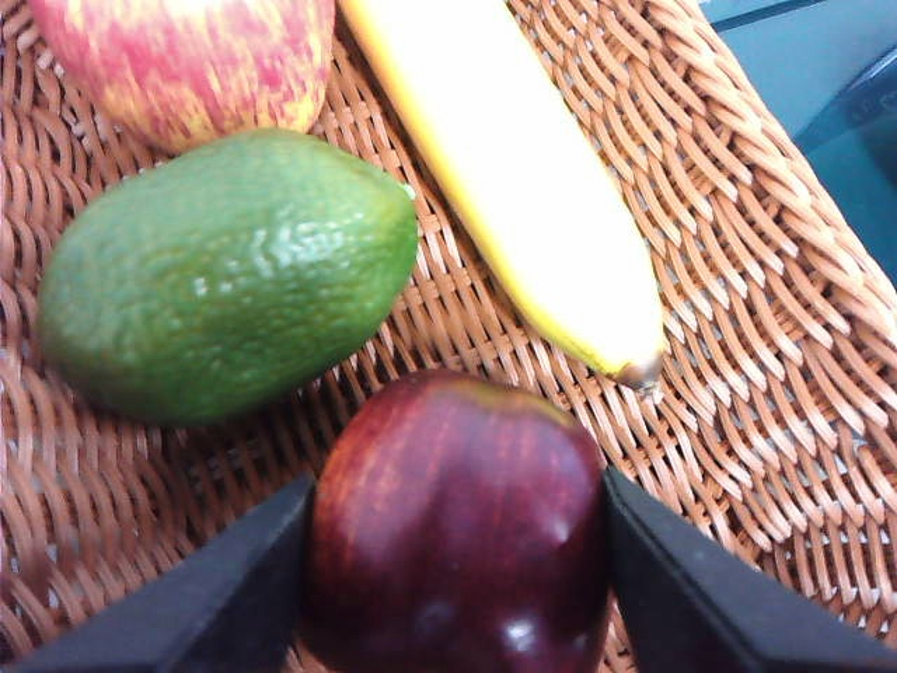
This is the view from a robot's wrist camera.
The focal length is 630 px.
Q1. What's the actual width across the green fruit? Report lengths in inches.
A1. About 2.2 inches, judging by the image.

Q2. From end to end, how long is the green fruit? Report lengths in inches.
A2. Around 3.3 inches, longest side.

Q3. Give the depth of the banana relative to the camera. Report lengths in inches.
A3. The banana sits about 6.1 inches away.

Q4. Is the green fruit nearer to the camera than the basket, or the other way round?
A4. The green fruit, I think.

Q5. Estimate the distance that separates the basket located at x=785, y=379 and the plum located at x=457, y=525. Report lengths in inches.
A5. 4.0 inches

